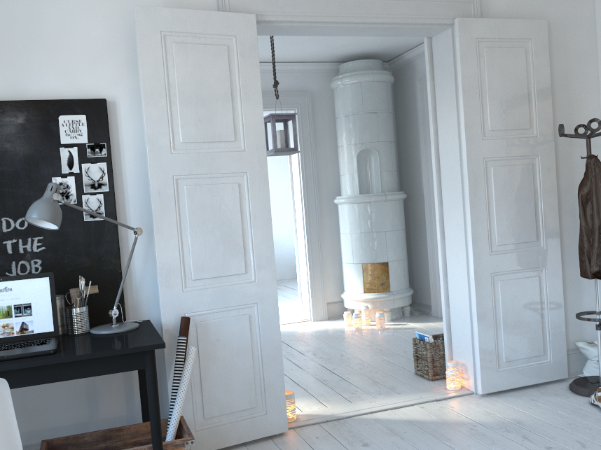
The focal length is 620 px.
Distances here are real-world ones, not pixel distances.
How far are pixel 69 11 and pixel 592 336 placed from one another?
3.85 meters

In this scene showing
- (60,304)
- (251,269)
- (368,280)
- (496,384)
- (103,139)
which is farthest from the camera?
(368,280)

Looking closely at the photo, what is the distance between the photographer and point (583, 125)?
3981 mm

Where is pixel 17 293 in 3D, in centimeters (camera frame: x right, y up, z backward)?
(-126, -31, -273)

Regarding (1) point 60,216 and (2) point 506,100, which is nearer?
(1) point 60,216

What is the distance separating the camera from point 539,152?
4024mm

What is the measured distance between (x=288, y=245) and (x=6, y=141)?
8.07 m

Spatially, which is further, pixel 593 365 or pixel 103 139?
pixel 593 365

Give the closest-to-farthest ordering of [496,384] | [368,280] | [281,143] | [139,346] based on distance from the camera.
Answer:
[139,346], [496,384], [281,143], [368,280]

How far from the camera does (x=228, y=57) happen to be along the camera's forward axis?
3.33 m

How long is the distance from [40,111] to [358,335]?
3.78 meters

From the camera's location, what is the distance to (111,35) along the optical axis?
3227 millimetres

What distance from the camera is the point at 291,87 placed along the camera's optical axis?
22.2ft

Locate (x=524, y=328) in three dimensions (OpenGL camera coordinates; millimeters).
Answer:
(1430, -661, -3998)

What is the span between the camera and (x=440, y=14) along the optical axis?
12.6ft

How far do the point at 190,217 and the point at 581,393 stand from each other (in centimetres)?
258

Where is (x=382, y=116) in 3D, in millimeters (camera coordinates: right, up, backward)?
(852, 1125, -6485)

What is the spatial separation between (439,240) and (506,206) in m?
0.50

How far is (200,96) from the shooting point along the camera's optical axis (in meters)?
3.25

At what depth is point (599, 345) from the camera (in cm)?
388

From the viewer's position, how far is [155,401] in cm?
259

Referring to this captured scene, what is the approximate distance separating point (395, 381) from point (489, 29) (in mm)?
2410

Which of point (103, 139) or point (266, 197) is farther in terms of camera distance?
point (266, 197)
